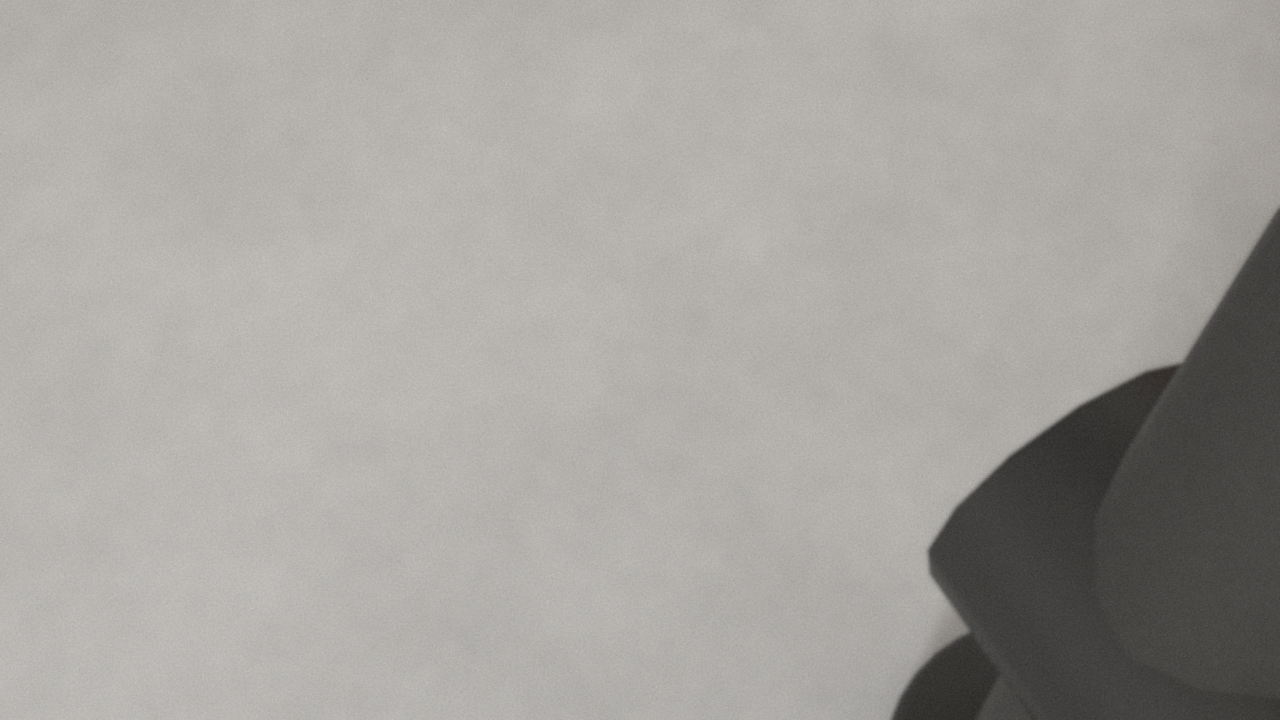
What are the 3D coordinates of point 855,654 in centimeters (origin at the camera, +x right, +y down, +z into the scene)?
(7.5, 10.3, 51.8)

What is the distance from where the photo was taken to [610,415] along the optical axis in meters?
0.571

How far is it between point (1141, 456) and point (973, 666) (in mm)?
195

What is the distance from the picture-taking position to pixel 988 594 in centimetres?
34.8

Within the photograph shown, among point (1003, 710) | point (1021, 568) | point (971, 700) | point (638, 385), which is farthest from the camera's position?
point (638, 385)

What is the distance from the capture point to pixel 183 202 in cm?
62.9

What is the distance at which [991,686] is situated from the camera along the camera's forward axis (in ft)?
1.560

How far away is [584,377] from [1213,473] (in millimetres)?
335

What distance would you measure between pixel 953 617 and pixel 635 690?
0.378 feet

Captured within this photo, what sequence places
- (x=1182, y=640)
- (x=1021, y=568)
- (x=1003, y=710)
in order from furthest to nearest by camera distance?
(x=1003, y=710) → (x=1021, y=568) → (x=1182, y=640)

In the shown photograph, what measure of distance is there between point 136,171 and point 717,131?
0.251m

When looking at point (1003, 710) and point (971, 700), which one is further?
point (971, 700)

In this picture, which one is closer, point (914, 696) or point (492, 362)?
point (914, 696)

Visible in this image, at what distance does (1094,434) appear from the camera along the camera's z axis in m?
0.334

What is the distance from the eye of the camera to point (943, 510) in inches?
21.58

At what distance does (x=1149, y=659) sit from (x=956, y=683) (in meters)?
0.167

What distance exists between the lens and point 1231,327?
0.856 ft

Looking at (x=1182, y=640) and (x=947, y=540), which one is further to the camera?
(x=947, y=540)

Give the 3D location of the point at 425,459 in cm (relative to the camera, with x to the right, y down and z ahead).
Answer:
(-8.1, 3.8, 56.2)

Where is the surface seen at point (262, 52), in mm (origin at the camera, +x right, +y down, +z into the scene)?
(-171, -140, 676)

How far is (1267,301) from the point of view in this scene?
0.247m

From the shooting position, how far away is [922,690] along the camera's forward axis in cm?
47.5

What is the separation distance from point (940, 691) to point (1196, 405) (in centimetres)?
22.3
